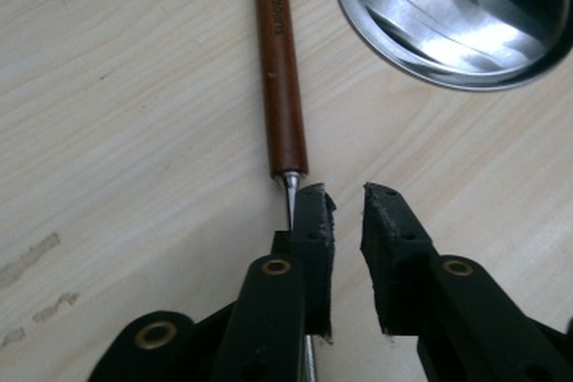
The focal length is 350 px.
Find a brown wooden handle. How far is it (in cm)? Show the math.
Pixel: (288, 156)
Edge pixels: (263, 88), (298, 85)
Apparent size = sqrt((298 - 263)^2 + (88 - 85)^2) = 35 px
Physical size: about 1.7 cm
Depth = focal length * physical size / apparent size = 350 * 1.7 / 35 = 17.0 cm
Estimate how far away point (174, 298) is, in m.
0.146
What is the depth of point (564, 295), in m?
0.160
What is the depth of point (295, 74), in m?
0.170
